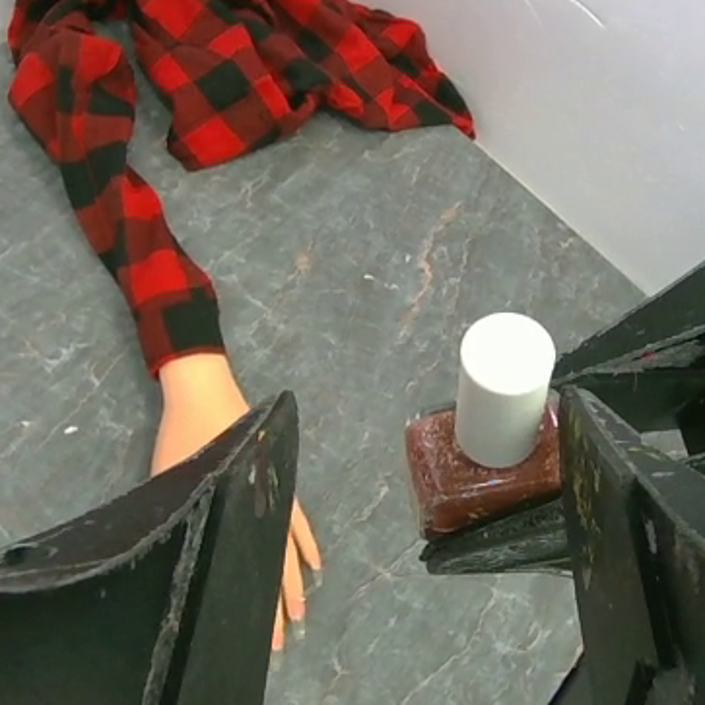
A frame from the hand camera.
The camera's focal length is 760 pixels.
Query: Would the centre of the photo get closer to the white cap @ (507,346) if the white cap @ (507,346) were nudged slightly leftward?
Result: yes
Query: Is the horizontal gap from the white cap @ (507,346) to the left edge bigger than half the image width?
Result: yes
Query: Suppose a robot drags the bottle @ (480,453) a little to the left. Relative to the image, is that toward the centre or away from the centre?
Result: toward the centre
Query: Which has less clearance from the photo's bottom edge, the bottle @ (480,453) or the white cap @ (507,346)?
Result: the bottle
